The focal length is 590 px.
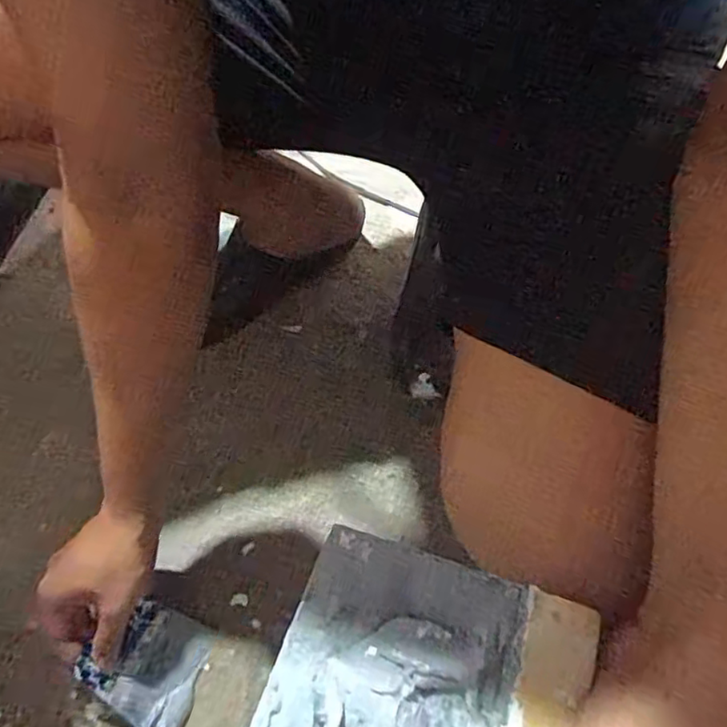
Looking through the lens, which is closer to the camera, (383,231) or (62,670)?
(62,670)

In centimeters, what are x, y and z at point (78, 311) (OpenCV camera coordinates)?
(-19.6, -3.6, 40.0)

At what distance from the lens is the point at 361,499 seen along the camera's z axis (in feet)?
2.031

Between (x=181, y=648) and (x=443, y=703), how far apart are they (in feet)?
1.270

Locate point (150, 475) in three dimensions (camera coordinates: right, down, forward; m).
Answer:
(-0.169, 0.088, 0.467)

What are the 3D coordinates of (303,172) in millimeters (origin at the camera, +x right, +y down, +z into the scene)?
(-72, -231, 698)

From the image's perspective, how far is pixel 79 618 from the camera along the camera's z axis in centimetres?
48.0

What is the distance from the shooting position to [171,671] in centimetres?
52.9

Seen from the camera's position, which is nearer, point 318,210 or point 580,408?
point 580,408

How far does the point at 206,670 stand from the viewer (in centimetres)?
54.3

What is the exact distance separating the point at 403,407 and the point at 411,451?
2.11 inches

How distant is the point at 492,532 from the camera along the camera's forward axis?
34.3cm

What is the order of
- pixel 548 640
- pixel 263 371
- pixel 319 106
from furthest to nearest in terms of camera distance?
pixel 263 371
pixel 319 106
pixel 548 640

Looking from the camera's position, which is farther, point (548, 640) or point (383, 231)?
point (383, 231)

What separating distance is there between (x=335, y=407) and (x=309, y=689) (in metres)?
0.453

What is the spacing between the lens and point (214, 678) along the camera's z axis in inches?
21.29

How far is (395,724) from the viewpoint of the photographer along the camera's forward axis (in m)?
0.212

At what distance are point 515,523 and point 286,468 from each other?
34.8cm

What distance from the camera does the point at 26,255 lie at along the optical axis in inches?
28.45

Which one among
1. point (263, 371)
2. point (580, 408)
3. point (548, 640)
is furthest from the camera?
point (263, 371)

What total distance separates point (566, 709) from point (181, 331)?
1.155ft

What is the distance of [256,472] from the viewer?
0.632 m

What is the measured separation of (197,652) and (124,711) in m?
0.070
